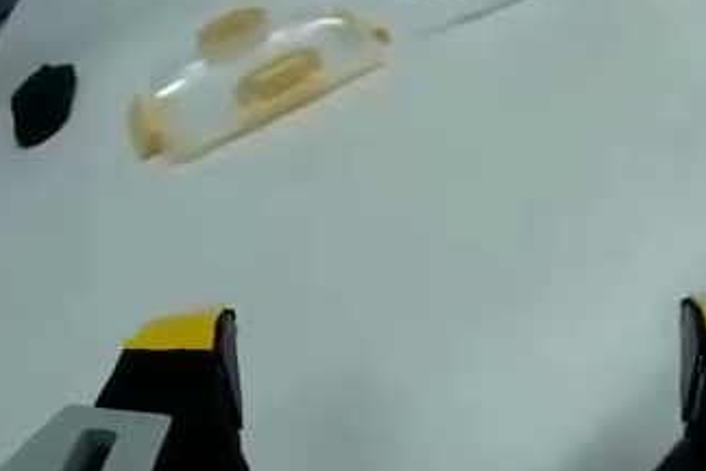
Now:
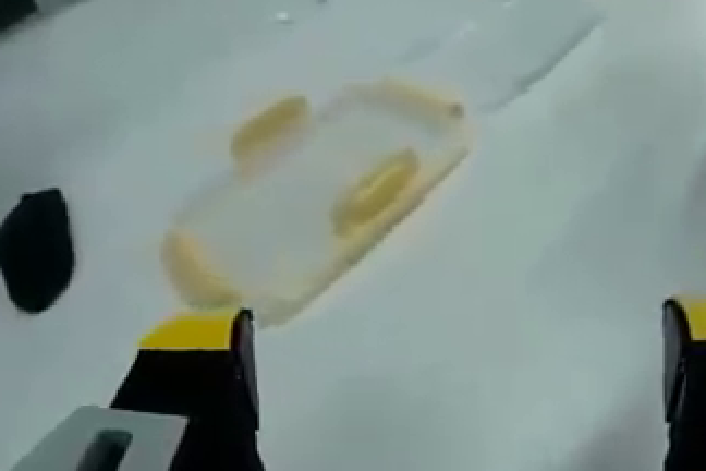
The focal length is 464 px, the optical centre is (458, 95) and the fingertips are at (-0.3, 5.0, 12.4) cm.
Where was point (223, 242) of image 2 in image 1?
[172, 105]
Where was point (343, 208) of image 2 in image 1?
[245, 83]
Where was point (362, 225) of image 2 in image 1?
[264, 102]
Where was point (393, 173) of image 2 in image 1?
[293, 64]
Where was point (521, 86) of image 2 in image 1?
[452, 22]
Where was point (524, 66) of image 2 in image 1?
[468, 7]
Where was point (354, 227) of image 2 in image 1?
[256, 102]
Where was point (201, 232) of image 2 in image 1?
[157, 96]
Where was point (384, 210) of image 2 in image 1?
[285, 93]
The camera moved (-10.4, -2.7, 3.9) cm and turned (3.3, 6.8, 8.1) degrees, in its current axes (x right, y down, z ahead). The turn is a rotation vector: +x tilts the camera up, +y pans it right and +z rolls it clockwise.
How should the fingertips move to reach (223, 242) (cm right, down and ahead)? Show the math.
In image 1: (172, 105)
Lens distortion: too large to triangulate
Depth by eye ≈ 22.6 cm
Right of the camera ≈ -13.2 cm
Down from the camera ≈ 8.2 cm
From the fingertips = (right, down, depth) − fingertips = (-13.2, 8.2, 22.6) − (-0.3, 5.0, 12.4) = (-12.9, 3.2, 10.2) cm
Between the fingers? no
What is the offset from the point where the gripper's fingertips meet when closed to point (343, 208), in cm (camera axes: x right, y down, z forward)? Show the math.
In image 1: (245, 83)
Lens distortion: too large to triangulate
Depth by eye ≈ 20.7 cm
Right of the camera ≈ -5.4 cm
Down from the camera ≈ 5.3 cm
From the fingertips = (right, down, depth) − fingertips = (-5.4, 5.3, 20.7) − (-0.3, 5.0, 12.4) = (-5.1, 0.3, 8.3) cm
Between the fingers? no
